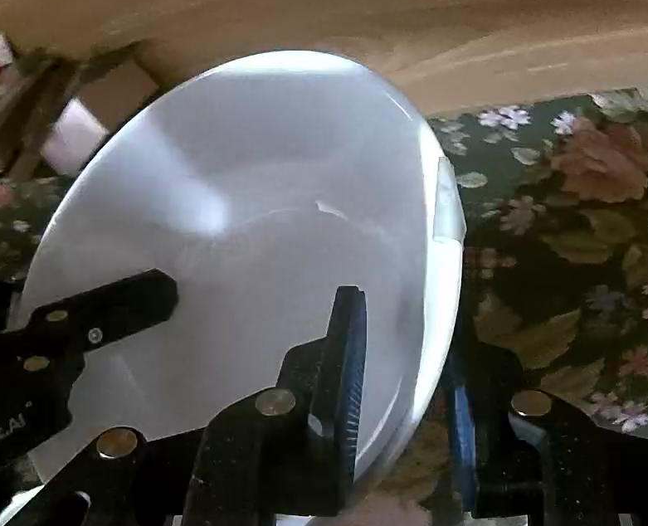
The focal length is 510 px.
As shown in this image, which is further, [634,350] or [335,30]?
[335,30]

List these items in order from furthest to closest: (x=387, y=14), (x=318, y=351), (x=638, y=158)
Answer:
(x=387, y=14) → (x=638, y=158) → (x=318, y=351)

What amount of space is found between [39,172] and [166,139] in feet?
0.746

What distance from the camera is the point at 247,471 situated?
69mm

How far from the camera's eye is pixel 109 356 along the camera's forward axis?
0.169 metres

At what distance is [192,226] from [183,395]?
0.060m

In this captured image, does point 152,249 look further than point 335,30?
No

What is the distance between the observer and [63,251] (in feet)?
0.545

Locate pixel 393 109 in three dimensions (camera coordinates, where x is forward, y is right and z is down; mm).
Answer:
(117, 16, -36)

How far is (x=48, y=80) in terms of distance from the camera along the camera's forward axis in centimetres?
33.7

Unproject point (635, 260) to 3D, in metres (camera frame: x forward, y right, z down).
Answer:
(0.206, 0.143, 0.003)

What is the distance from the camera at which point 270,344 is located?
16.3cm

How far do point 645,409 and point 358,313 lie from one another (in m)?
0.141

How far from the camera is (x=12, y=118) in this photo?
311 mm

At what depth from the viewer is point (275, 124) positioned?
15.7 centimetres

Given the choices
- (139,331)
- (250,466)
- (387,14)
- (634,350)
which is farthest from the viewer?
(387,14)

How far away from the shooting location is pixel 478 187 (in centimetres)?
27.3

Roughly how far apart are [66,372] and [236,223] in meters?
0.082

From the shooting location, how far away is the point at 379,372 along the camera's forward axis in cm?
14.2

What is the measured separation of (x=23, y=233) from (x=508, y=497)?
0.354 metres

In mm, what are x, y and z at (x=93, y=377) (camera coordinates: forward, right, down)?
(163, -80, 42)

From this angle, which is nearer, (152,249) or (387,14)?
(152,249)

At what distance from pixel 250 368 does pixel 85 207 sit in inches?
3.15
